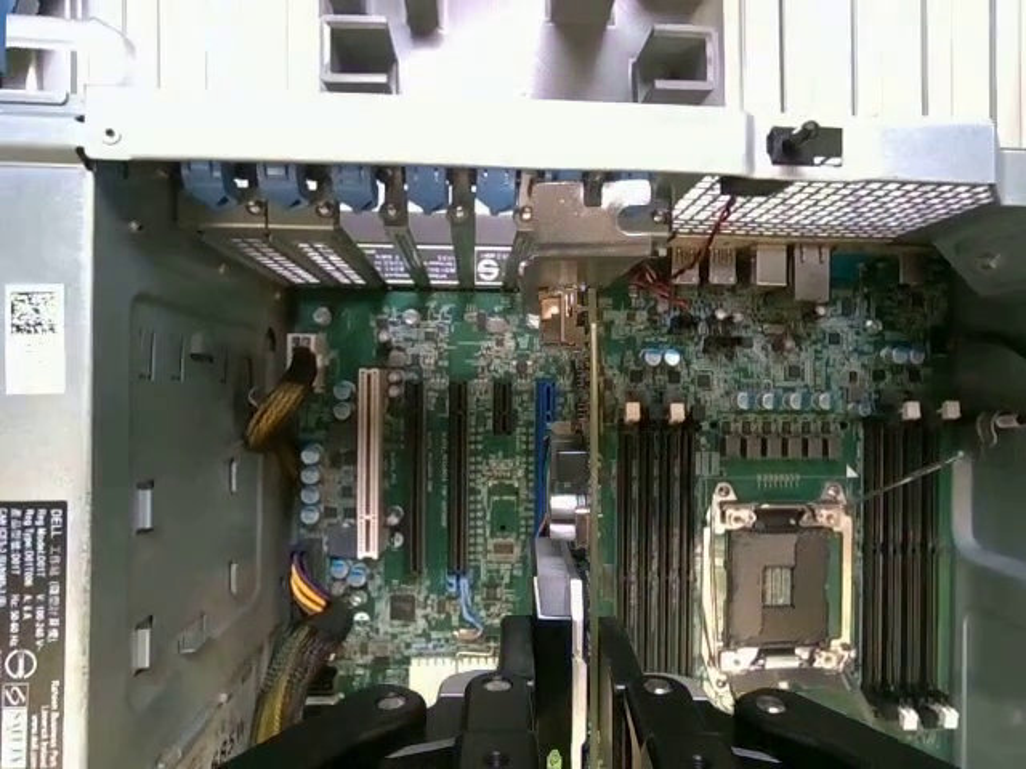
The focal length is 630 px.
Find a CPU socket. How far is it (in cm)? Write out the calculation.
Pixel: (781, 585)
Endpoints: (777, 503), (777, 670)
Apparent size = 670 - 503 = 167 px
True size: about 8.0 cm
Distance from the camera = focal length * true size / apparent size = 630 * 8.0 / 167 = 30.2 cm
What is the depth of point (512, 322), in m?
0.30
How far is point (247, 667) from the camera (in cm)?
25.2
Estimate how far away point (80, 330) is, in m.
0.15
